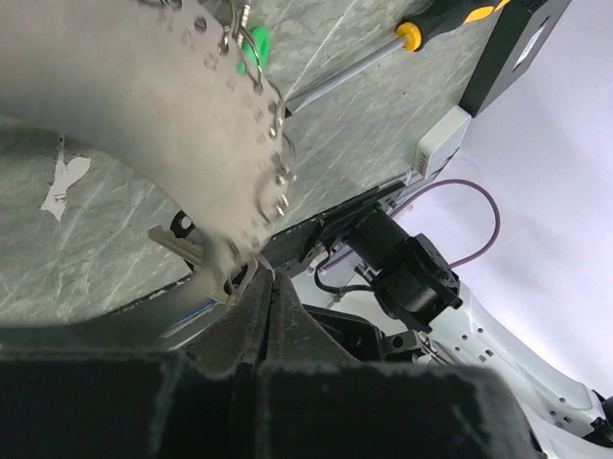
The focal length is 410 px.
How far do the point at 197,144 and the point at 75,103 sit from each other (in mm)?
36

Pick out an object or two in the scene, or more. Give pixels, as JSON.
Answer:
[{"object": "keyring", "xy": [261, 44]}, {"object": "bare silver key blade", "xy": [174, 241]}]

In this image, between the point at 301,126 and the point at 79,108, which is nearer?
the point at 79,108

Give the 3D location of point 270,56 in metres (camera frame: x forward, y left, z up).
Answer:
(0.192, 0.017, 0.080)

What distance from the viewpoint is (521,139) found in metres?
0.647

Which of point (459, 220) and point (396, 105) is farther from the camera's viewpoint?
point (459, 220)

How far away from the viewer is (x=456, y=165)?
72.5cm

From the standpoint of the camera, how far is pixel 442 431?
0.031 m

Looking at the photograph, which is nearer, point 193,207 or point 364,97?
point 193,207

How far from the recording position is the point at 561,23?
570 millimetres

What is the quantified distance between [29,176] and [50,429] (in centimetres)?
14.3

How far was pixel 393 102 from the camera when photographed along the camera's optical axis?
13.54 inches

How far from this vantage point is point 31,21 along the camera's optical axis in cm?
9.6

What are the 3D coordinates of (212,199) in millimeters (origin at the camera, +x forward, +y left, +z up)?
(141, 32, 10)

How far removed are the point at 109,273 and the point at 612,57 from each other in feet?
2.143

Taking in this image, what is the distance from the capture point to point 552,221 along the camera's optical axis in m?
0.659

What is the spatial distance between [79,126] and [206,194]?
0.044 meters

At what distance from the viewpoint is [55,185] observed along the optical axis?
0.155m
